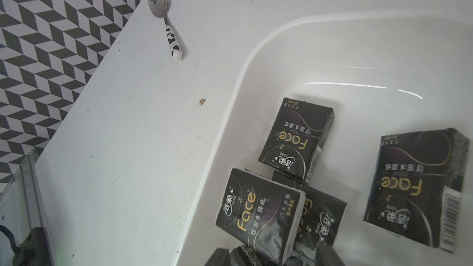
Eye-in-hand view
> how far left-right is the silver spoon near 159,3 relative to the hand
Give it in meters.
left: 0.180
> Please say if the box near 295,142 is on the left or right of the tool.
right
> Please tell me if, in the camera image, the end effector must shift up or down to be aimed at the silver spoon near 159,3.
up
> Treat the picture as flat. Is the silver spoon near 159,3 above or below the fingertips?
above
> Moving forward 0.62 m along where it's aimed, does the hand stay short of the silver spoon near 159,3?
no
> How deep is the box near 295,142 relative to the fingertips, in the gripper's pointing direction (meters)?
0.086
